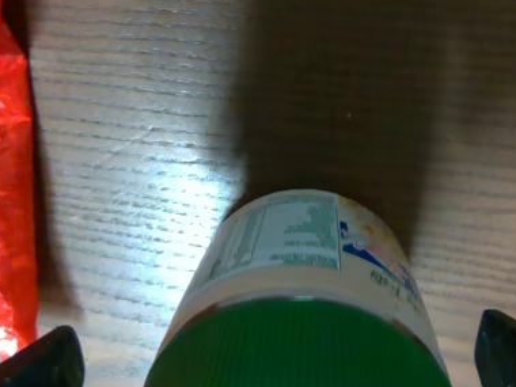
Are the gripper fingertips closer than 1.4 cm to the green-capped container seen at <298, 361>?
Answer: nope
